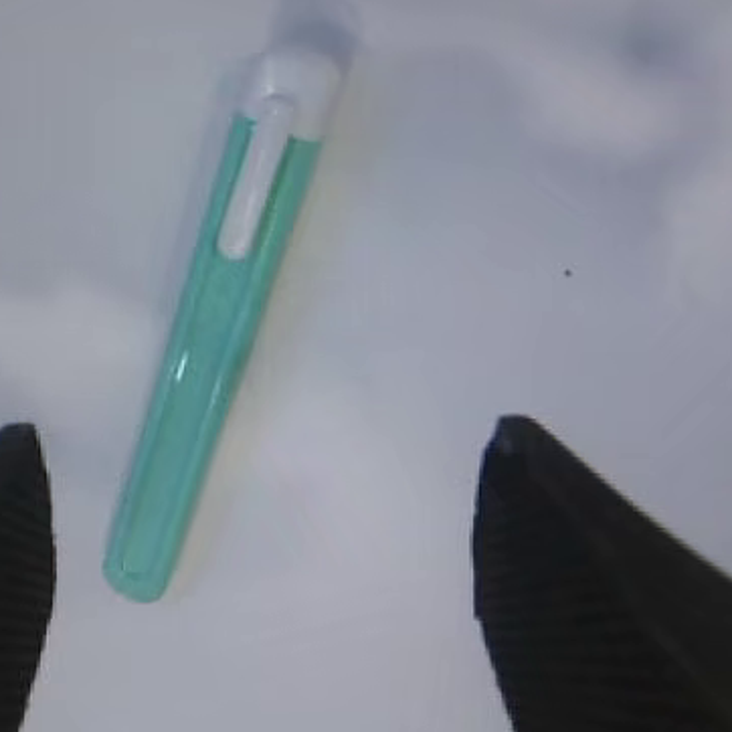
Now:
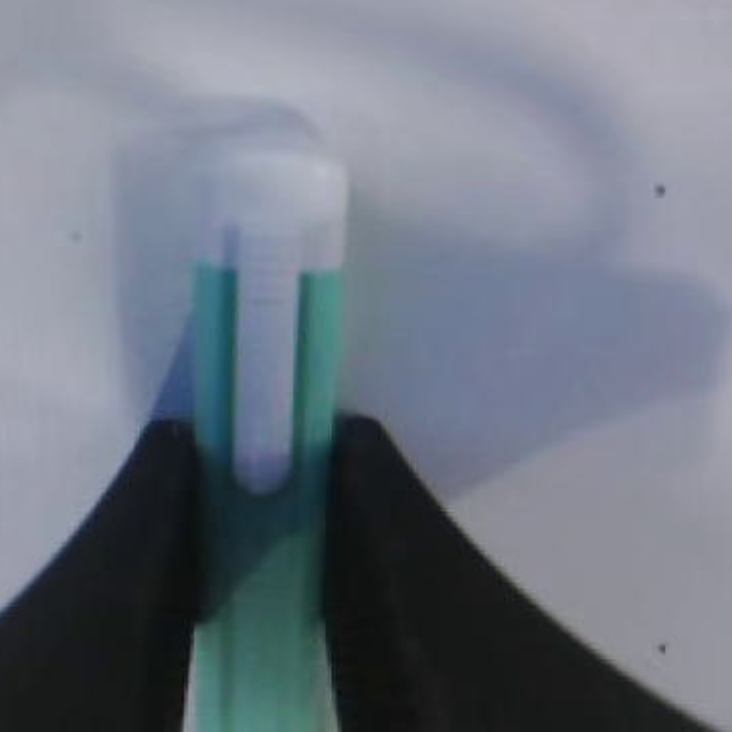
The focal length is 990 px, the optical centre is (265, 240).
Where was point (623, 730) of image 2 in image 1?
on the gripper
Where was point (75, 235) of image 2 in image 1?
[105, 61]
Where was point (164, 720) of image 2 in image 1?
on the gripper
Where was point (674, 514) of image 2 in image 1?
[540, 163]
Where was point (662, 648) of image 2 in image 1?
[572, 271]
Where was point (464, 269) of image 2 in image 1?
[334, 20]
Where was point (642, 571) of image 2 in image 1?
[533, 212]
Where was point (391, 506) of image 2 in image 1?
on the gripper
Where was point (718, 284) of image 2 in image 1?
out of view
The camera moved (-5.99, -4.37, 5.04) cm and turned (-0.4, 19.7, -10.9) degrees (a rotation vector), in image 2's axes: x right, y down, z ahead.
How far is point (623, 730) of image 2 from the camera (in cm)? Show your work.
Match in image 1: it moves with the camera, so can't triangulate
Estimated depth: about 6.2 cm
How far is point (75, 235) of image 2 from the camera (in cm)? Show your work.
Match in image 1: (105, 61)
Lens distortion: small
Without the rotation = (105, 61) rotated by (0.4, -19.7, 10.9) degrees = (-234, -34)
Parallax in x = -234 - 75 = -309 px
Pixels from centre = -234 - 265 = -499 px
Depth = (focal length * move right - pixels from centre * move ahead) / parallax = (990 * (-5.99) - (-499) * 5.04) / (-309) = (-5930.1 - (-2514.96)) / (-309) = -3415.14 / (-309) = 11.1 cm
